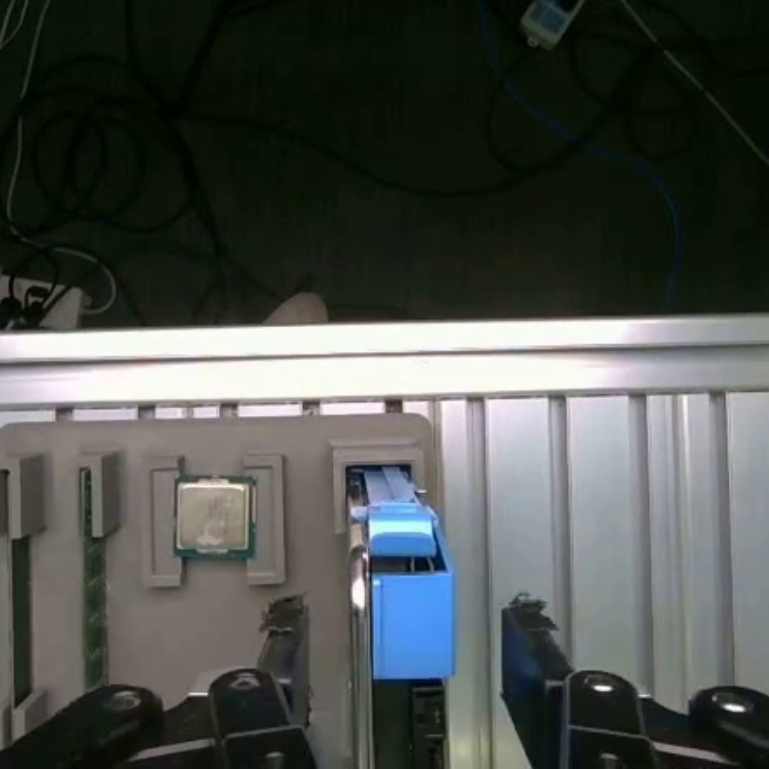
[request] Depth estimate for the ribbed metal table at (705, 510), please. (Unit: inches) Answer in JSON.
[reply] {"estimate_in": 13}
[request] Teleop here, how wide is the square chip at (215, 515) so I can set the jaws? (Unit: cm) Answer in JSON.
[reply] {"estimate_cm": 4}
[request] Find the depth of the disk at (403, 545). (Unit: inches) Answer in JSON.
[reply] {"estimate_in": 7}
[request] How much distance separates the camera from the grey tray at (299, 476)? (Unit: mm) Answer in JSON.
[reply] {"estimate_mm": 319}
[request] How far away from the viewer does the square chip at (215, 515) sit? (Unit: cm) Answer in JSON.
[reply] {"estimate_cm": 31}
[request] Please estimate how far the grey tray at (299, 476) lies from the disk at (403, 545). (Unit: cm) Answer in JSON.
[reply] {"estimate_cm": 15}
